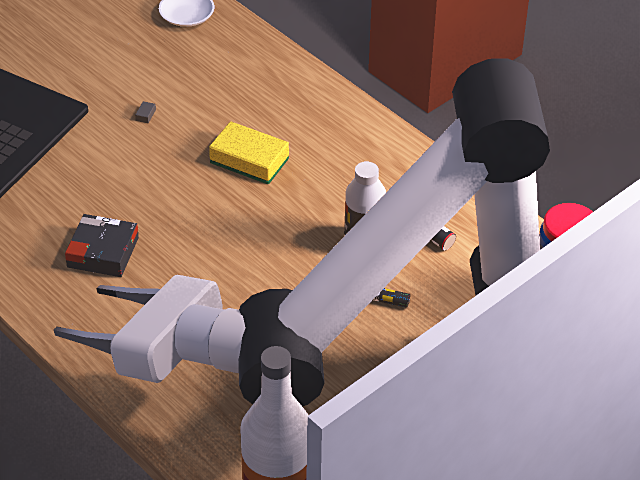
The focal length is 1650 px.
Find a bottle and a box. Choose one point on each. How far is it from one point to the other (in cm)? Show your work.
Bottle: pixel (275, 425), depth: about 170.0 cm
Box: pixel (102, 245), depth: about 214.2 cm
Offset in the image plane: about 29.9 cm
Depth offset = 214.2 - 170.0 = 44.2 cm
Distance = sqrt(offset in the image plane^2 + depth offset^2) = sqrt(29.9^2 + 44.2^2) = 53.4 cm
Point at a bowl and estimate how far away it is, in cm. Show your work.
Position in the image: (186, 11)
Edges: (160, 13), (211, 13)
Span in pixels = 211 - 160 = 51 px
Physical span: about 7.7 cm
Depth = focal length * physical span / span in pixels = 1650 * 7.7 / 51 = 249.1 cm
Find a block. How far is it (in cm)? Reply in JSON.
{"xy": [145, 112], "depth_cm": 234.6}
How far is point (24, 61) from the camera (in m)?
2.441
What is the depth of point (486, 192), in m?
1.805
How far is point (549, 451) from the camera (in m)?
1.956
